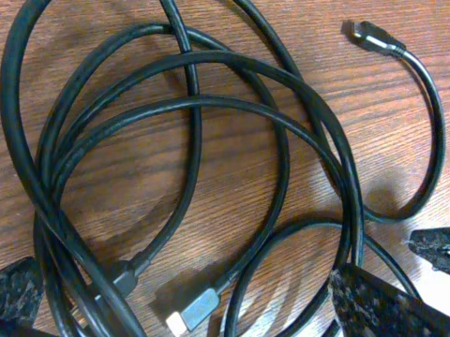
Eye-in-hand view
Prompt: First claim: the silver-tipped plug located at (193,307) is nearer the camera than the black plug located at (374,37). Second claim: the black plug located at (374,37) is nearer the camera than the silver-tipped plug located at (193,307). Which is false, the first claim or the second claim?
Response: The second claim

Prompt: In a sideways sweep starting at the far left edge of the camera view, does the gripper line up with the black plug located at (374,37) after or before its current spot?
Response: After

